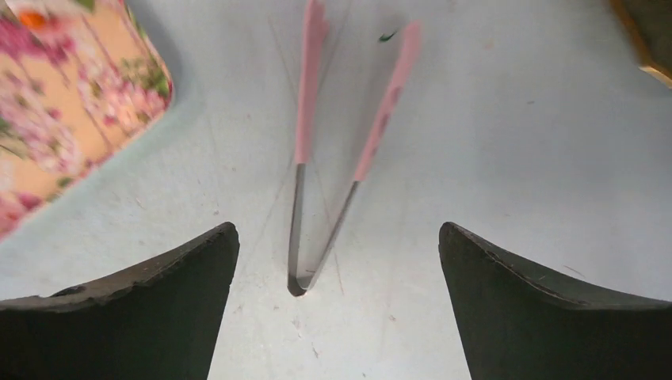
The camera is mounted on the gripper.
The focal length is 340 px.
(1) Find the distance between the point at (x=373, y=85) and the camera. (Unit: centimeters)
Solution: The depth is 21.9 cm.
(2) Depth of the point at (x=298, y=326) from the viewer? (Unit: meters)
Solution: That's 0.234 m.
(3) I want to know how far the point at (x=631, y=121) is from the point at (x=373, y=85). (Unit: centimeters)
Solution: Straight line: 15.9 cm.
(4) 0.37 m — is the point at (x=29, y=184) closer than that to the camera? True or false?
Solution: True.
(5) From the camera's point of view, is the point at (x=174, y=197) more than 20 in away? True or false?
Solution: False.
